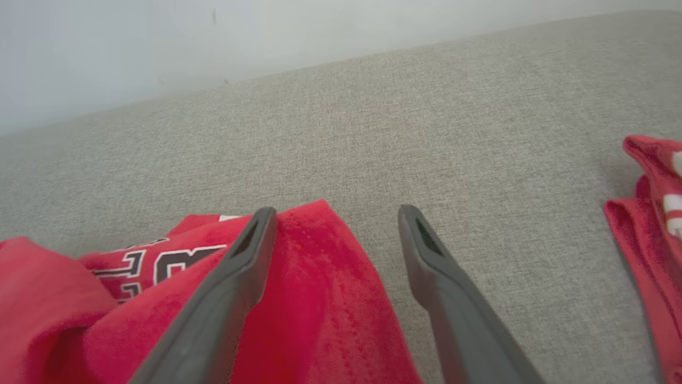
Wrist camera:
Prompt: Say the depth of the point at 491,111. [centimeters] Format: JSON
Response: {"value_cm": 22.6}

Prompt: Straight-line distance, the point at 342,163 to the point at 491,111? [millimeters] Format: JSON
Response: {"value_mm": 119}

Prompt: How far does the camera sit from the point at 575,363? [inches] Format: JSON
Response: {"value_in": 5.0}

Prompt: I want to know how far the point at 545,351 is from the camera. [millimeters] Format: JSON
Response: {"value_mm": 133}

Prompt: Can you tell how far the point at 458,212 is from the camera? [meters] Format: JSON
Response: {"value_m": 0.177}

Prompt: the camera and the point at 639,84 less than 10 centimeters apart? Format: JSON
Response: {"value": false}

